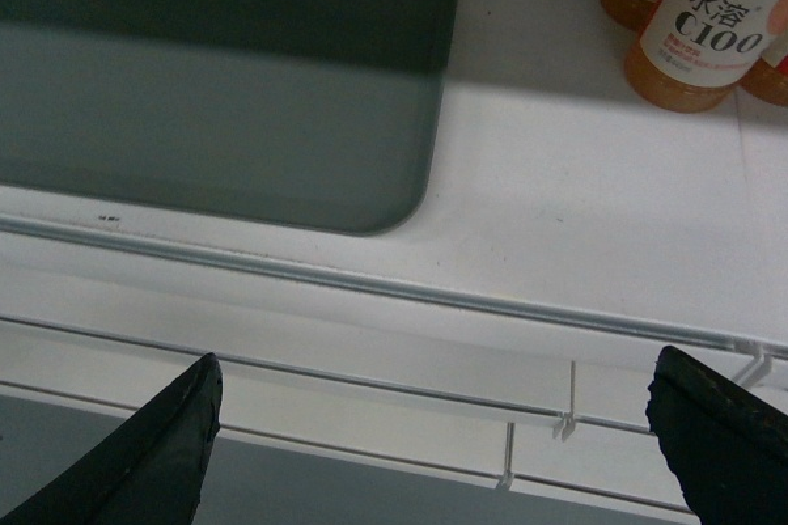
The side-to-side move that centers the gripper on the tray is 10.1 centimeters to the left.
Depth-wise, along the approach, the tray lies in front of the fingers by 24.3 centimeters.
